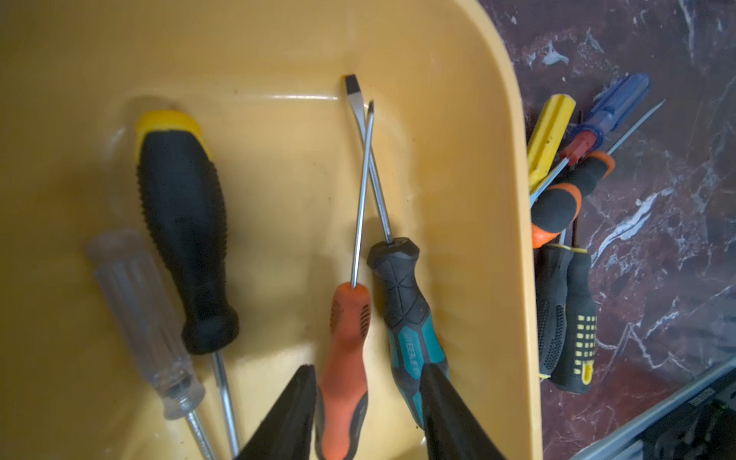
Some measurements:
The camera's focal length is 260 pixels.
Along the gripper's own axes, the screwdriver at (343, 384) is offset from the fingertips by 1 centimeter to the left, 2 centimeters down and 1 centimeter forward.
